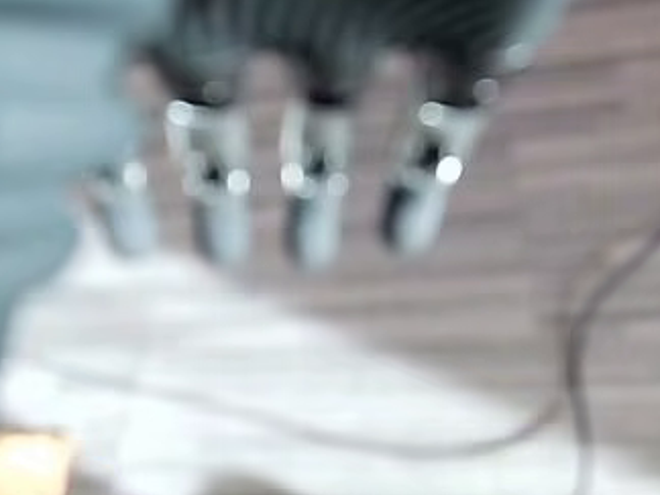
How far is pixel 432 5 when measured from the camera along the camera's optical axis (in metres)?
0.10

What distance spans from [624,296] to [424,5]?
60.9 centimetres

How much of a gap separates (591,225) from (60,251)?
690 millimetres

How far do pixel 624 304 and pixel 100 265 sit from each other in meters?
0.55

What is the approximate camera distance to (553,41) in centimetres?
87.8

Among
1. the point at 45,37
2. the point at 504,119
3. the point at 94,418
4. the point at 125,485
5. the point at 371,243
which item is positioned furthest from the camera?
the point at 504,119

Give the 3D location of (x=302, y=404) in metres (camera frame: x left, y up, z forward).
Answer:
(0.026, -0.148, 0.594)

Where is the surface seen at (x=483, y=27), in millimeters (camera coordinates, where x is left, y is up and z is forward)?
(-22, 32, 105)

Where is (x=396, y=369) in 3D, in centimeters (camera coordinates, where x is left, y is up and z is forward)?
(-6.3, -11.7, 61.0)

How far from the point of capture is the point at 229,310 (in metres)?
0.67

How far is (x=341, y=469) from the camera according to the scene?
0.55 meters

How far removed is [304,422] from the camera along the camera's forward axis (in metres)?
0.58

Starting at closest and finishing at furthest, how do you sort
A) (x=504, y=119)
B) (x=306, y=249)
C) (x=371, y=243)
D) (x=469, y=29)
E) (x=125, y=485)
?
(x=469, y=29)
(x=306, y=249)
(x=125, y=485)
(x=371, y=243)
(x=504, y=119)

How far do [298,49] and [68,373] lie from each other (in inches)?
24.15

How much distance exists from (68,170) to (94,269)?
69.4cm

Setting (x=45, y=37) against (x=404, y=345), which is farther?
(x=404, y=345)

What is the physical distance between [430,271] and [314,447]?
22.4 cm

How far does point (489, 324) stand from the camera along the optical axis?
634 mm

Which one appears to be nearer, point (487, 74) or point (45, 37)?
point (45, 37)

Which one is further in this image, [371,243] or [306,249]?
[371,243]

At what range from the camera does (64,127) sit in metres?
0.07

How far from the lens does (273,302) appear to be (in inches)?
26.46

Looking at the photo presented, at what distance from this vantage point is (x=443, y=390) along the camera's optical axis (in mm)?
593
